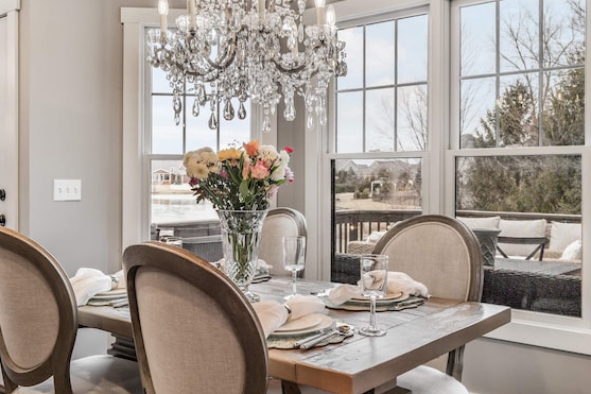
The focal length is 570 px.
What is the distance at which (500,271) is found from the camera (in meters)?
2.84

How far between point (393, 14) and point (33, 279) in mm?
2320

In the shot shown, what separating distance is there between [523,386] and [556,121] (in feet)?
4.08

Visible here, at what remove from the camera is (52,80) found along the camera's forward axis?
3.22 metres

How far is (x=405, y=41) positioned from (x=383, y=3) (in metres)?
0.24

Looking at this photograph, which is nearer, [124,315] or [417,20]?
[124,315]

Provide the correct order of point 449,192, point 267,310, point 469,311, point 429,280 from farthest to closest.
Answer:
point 449,192, point 429,280, point 469,311, point 267,310

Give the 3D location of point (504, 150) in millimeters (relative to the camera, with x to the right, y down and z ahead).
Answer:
(1007, -225, 2781)

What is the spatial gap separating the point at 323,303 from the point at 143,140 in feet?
6.50

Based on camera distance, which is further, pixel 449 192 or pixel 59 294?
pixel 449 192

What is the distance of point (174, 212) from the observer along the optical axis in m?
3.56

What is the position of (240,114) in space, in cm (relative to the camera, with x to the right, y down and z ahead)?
(-25, -38, 264)

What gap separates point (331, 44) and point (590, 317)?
165 cm

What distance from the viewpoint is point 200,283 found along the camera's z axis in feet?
4.08

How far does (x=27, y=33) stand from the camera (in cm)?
316

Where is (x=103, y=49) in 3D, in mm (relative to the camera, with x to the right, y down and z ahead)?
(-1170, -898, 3473)

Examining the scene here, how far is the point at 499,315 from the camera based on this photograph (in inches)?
75.3

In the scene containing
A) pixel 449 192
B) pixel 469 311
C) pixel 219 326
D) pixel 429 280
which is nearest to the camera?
pixel 219 326

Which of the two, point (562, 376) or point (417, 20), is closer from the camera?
point (562, 376)

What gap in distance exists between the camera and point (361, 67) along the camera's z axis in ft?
10.8

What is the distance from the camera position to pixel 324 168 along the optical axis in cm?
343

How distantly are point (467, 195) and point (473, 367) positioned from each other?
33.5 inches

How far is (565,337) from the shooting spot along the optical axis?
259cm
